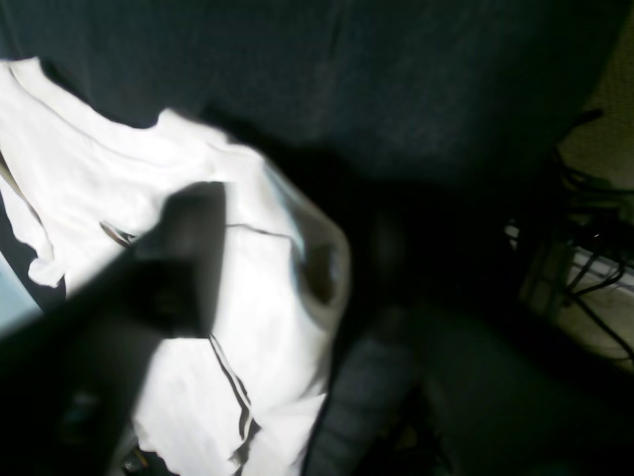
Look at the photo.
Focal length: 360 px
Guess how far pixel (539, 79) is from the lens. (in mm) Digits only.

81

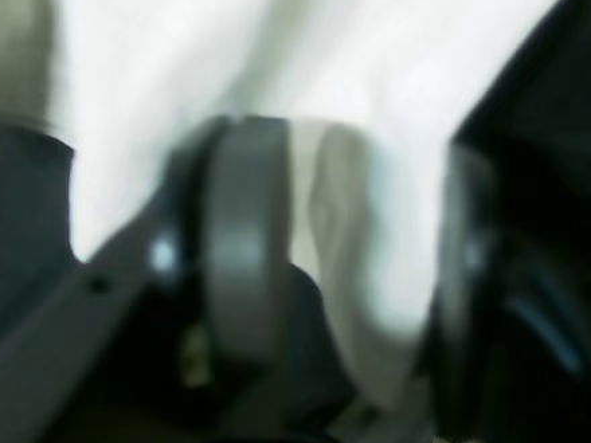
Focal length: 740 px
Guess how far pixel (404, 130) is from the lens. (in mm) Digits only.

105

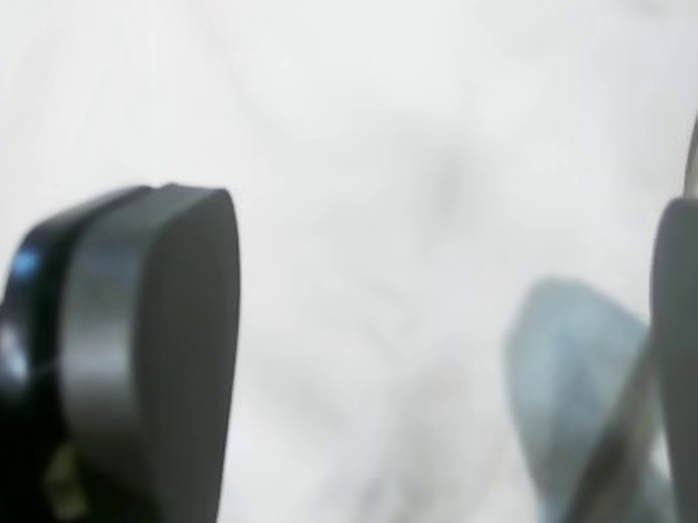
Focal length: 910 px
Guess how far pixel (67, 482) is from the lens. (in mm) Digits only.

87

